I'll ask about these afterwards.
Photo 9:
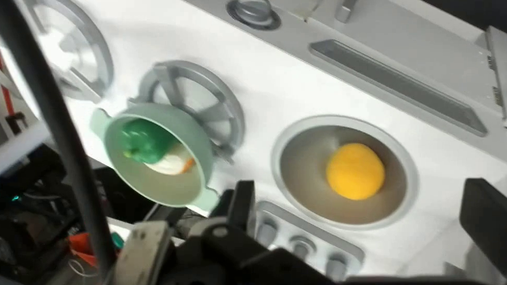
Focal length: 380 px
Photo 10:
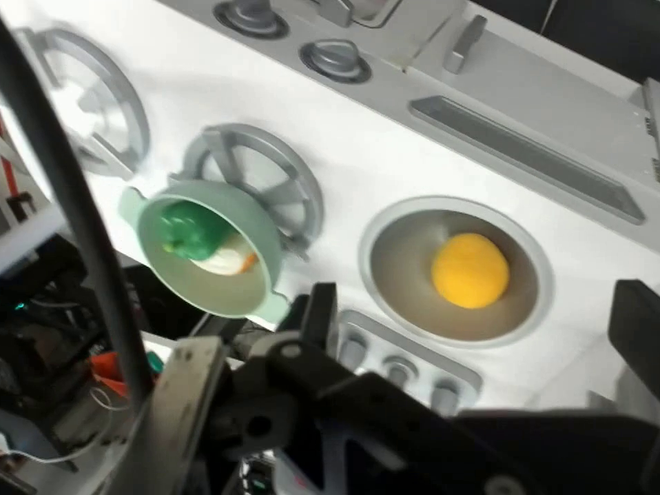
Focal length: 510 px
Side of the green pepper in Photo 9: left.
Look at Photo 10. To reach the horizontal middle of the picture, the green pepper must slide right.
